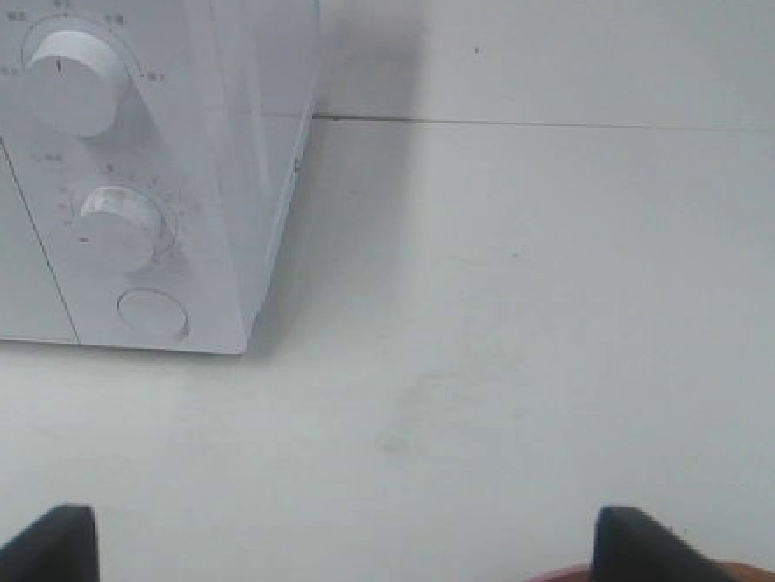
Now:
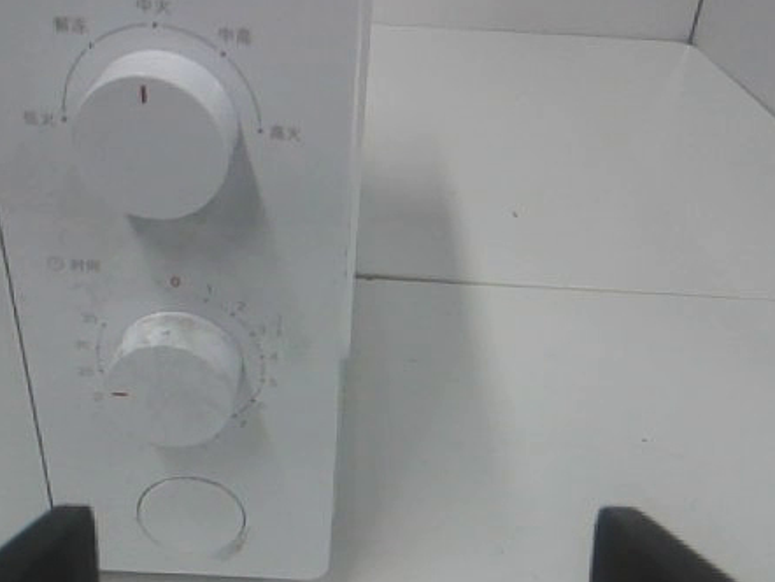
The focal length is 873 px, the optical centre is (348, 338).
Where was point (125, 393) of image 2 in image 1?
[86, 239]
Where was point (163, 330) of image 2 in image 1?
[104, 200]
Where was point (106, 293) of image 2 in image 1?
[69, 174]
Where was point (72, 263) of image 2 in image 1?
[45, 156]
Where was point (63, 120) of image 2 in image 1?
[23, 71]
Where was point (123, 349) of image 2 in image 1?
[81, 212]
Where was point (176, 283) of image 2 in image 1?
[110, 168]
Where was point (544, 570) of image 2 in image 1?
[408, 350]
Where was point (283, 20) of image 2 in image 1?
[142, 10]
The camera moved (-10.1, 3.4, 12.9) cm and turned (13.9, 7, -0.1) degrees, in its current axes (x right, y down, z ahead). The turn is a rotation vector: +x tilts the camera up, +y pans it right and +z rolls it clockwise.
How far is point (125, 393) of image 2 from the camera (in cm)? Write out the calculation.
In image 1: (86, 239)
Lens distortion: small
Without the rotation = (86, 239) rotated by (-13.9, -7, 0.1) degrees = (-36, 452)
Disparity in x = -36 - 125 = -161 px
Pixels from centre = -36 - 348 = -384 px
Depth = (focal length * move right - pixels from centre * move ahead) / disparity = (873 * (-10.1) - (-384) * 12.9) / (-161) = (-8817.3 - (-4953.6)) / (-161) = -3863.7 / (-161) = 24.0 cm
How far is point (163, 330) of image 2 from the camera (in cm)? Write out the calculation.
In image 1: (104, 200)
Lens distortion: small
Without the rotation = (104, 200) rotated by (-13.9, -7, 0.1) degrees = (-13, 412)
Disparity in x = -13 - 163 = -176 px
Pixels from centre = -13 - 348 = -361 px
Depth = (focal length * move right - pixels from centre * move ahead) / disparity = (873 * (-10.1) - (-361) * 12.9) / (-176) = (-8817.3 - (-4656.9)) / (-176) = -4160.4 / (-176) = 23.6 cm
